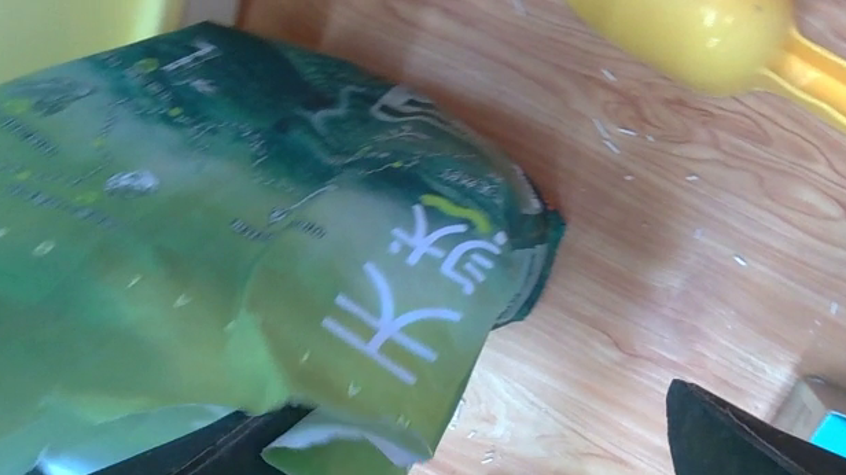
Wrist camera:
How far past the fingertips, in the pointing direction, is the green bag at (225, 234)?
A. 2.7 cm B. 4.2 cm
B. 4.2 cm

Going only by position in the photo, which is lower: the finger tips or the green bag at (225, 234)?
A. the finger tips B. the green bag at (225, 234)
A. the finger tips

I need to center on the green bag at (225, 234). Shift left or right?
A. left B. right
A. left

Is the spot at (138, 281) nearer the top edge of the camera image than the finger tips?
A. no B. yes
B. yes

